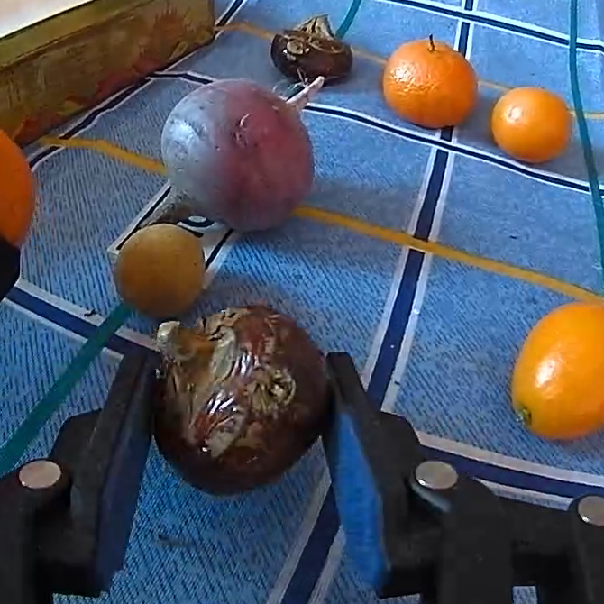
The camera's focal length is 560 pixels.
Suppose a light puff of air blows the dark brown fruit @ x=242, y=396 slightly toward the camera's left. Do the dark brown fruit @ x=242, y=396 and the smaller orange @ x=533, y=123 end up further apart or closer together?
Further apart
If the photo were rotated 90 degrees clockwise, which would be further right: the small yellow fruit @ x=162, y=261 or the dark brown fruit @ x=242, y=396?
The small yellow fruit
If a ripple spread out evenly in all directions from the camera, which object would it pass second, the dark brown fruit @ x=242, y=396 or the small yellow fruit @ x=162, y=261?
The small yellow fruit
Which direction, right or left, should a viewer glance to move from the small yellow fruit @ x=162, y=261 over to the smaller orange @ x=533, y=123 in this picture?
Right
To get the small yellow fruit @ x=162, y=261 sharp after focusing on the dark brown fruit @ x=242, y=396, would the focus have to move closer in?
No
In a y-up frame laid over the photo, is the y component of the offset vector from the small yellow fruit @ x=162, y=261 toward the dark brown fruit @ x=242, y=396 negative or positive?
Negative
